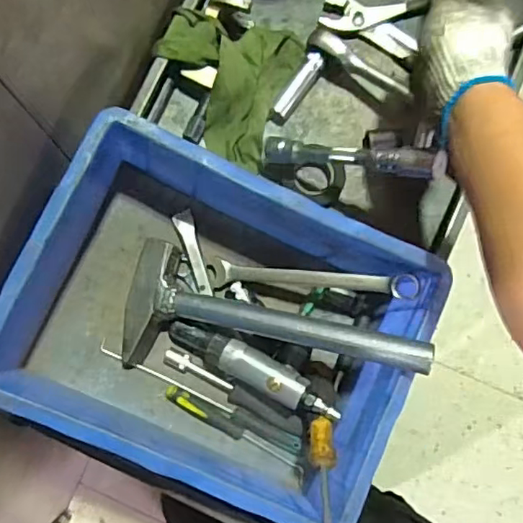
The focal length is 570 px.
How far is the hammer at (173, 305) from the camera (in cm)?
53.1
